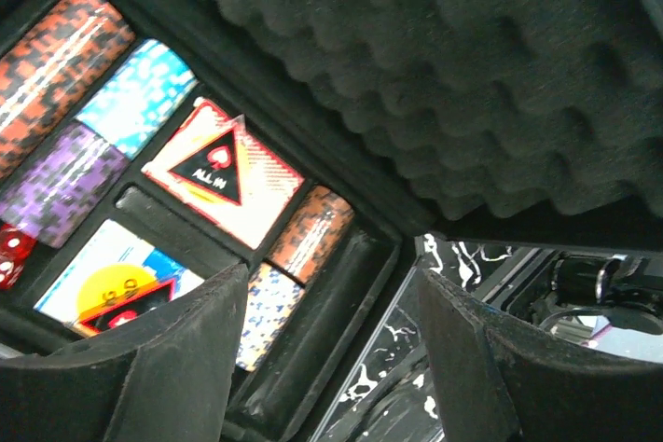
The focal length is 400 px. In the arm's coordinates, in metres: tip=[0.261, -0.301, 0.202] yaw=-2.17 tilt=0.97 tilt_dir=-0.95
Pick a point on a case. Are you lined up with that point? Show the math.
Case: at (282, 398)
Spot straight below the gripper: (235, 253)
Offset right in the picture ≈ 0.042 m
Offset up in the picture ≈ -0.119 m
Picture right, in the arm's axes = (cos(yaw), sin(yaw)) = (cos(-2.17), sin(-2.17)) = (-0.564, -0.826)
Picture up, in the arm's axes = (-sin(yaw), cos(yaw)) = (0.826, -0.564)
Move = offset right × picture right + offset up × picture up = 0.042 × (-0.564, -0.826) + (-0.119) × (0.826, -0.564) = (-0.122, 0.032) m
New position = tip + move = (0.261, -0.301) + (-0.122, 0.032) = (0.139, -0.269) m
Distance to move = √((-0.122)² + 0.032²) = 0.126 m
Lined up (within 0.02 m)? 0.126 ≥ 0.02, so no
